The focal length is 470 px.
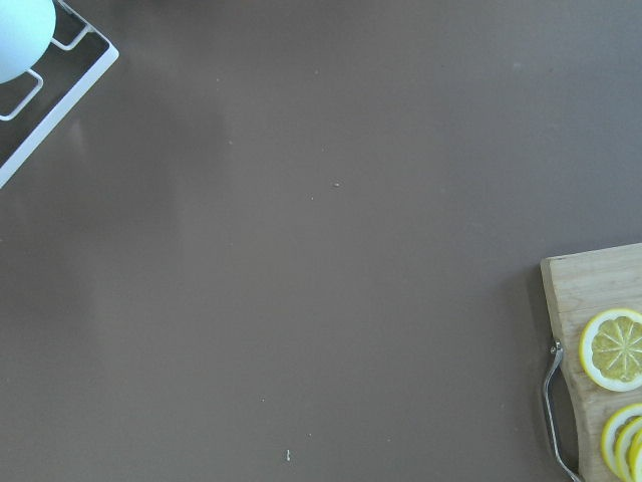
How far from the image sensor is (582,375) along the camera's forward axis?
0.34 metres

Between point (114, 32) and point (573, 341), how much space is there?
429mm

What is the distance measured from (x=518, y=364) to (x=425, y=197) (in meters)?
0.14

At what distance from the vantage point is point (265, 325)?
0.36 meters

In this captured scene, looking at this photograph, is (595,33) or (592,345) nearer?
(592,345)

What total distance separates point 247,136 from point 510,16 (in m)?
0.23

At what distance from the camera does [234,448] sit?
0.35 metres

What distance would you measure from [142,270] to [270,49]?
7.98 inches

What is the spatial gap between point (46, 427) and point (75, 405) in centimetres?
2.7

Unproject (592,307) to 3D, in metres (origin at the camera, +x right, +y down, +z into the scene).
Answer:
(0.199, 0.047, 0.342)

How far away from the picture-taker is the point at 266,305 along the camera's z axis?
1.177ft

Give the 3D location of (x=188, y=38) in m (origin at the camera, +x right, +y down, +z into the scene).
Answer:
(-0.108, -0.166, 0.378)

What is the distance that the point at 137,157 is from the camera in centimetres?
36.9

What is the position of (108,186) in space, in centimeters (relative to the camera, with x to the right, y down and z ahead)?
(-16.7, -4.5, 36.7)

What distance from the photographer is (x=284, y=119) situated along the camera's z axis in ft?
1.22

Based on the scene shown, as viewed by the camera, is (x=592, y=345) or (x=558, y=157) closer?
(x=592, y=345)

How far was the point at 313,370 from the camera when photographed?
13.95 inches

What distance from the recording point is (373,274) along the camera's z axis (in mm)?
361

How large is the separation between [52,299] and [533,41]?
1.418 feet

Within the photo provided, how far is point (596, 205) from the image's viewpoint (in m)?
0.37

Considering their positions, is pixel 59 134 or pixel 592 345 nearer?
pixel 592 345
